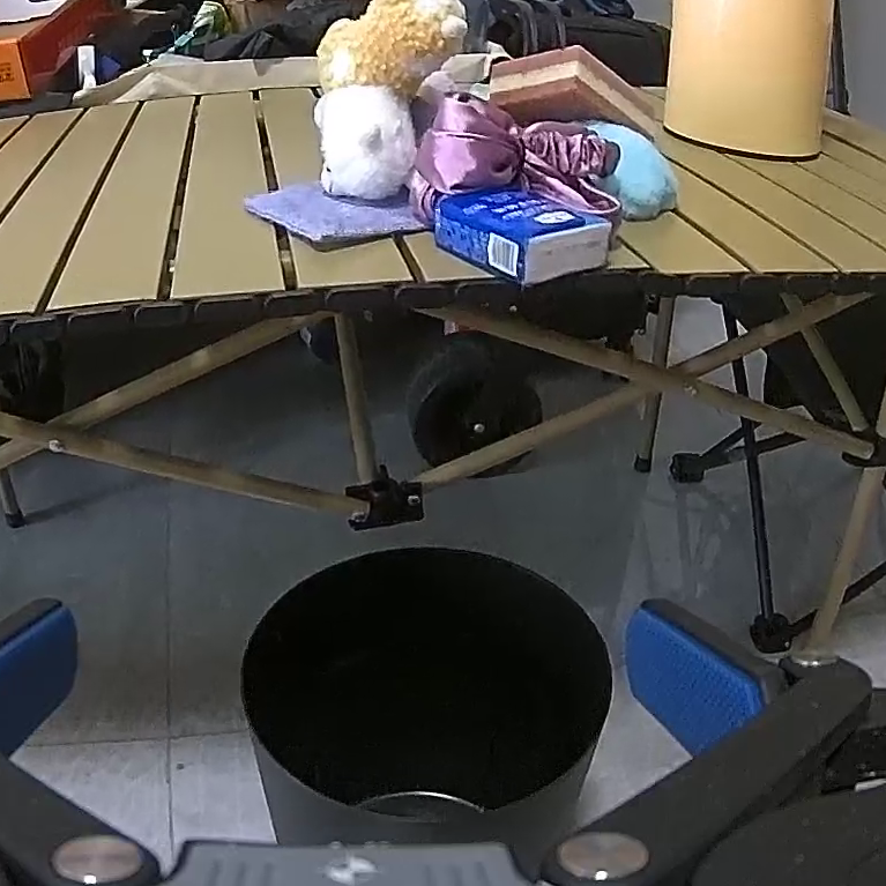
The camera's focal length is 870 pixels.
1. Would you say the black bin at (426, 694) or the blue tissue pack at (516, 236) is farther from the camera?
The black bin, by depth.
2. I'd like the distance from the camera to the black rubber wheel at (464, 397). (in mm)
Depth: 1060 millimeters.
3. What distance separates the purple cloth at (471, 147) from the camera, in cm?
That's 42.9 centimeters.
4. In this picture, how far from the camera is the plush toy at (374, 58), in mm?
It's 468 millimeters away.
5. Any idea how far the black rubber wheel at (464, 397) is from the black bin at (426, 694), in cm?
Roughly 49.4 centimeters.
